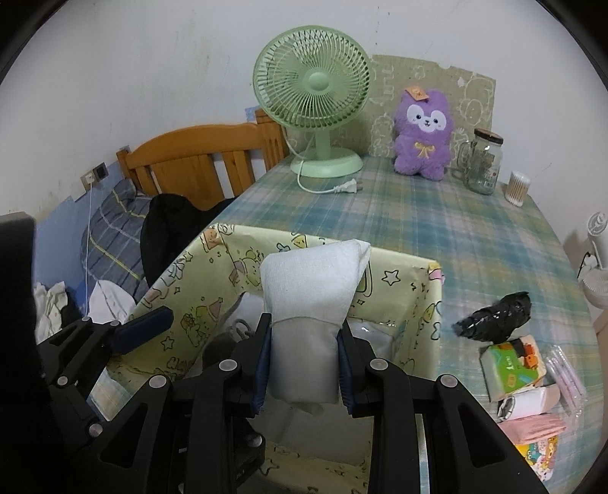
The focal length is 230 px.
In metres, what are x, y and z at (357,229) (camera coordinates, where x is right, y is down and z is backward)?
(0.080, -0.047, -0.333)

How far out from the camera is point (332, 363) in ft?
0.286

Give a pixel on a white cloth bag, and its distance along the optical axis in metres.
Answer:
(308,304), 0.099 metres

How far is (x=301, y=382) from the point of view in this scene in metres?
0.084

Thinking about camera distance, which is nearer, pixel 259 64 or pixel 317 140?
pixel 259 64

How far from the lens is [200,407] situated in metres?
0.055

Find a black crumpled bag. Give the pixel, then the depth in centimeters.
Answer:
(494,315), 16.1 centimeters

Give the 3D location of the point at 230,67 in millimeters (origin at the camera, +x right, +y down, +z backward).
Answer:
(-206, -563, -479)

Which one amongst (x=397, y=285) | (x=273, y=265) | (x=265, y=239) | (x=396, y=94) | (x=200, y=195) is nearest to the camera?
(x=273, y=265)

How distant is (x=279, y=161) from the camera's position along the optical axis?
1.893ft

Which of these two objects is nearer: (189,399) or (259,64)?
(189,399)

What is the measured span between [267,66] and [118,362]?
0.440 m

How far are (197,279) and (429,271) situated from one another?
0.603 feet

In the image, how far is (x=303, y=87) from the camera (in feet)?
1.021

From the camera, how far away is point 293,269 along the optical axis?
0.115 meters

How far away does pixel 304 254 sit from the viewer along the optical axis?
0.394ft

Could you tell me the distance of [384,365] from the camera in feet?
0.247

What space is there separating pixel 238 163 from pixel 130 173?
73.1cm

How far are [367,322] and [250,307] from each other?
12.1 cm
